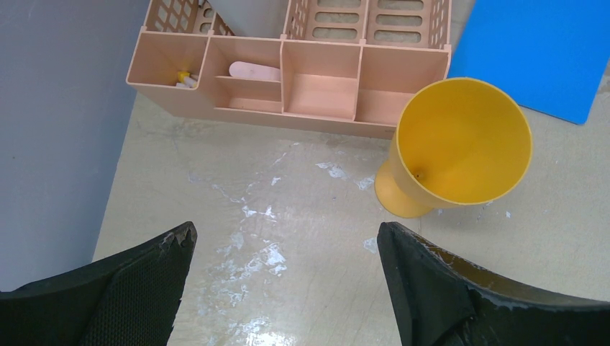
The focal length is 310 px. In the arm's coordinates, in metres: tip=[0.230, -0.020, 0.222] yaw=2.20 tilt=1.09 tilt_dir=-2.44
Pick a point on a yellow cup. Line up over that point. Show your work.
Yellow cup: pixel (456, 165)
Spot straight below the gripper: (326, 244)
Error right in the image ~ 0.119 m
Error up in the image ~ 0.064 m
Image right, in the arm's axes = (cos(yaw), sin(yaw)) = (cos(2.20), sin(2.20)) = (-0.589, 0.808)
Image up, in the arm's axes = (-sin(yaw), cos(yaw)) = (-0.808, -0.589)
Move = error right * image right + error up * image up = 0.119 * (-0.589, 0.808) + 0.064 * (-0.808, -0.589) = (-0.122, 0.058) m
Goal = tip + move = (0.230, -0.020) + (-0.122, 0.058) = (0.108, 0.038) m
Distance to move = sqrt((-0.122)**2 + 0.058**2) = 0.135 m
Lined up to begin with (within 0.02 m)? 0.135 >= 0.02, so no
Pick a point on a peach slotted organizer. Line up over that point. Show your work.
Peach slotted organizer: pixel (361, 50)
Spot straight below the gripper: (326, 244)
Error right in the image ~ 0.043 m
Error up in the image ~ 0.179 m
Image right, in the arm's axes = (cos(yaw), sin(yaw)) = (cos(2.20), sin(2.20)) = (-0.589, 0.808)
Image up, in the arm's axes = (-sin(yaw), cos(yaw)) = (-0.808, -0.589)
Move = error right * image right + error up * image up = 0.043 * (-0.589, 0.808) + 0.179 * (-0.808, -0.589) = (-0.170, -0.071) m
Goal = tip + move = (0.230, -0.020) + (-0.170, -0.071) = (0.060, -0.091) m
Distance to move = sqrt((-0.170)**2 + (-0.071)**2) = 0.184 m
Lined up to begin with (within 0.02 m)? 0.184 >= 0.02, so no
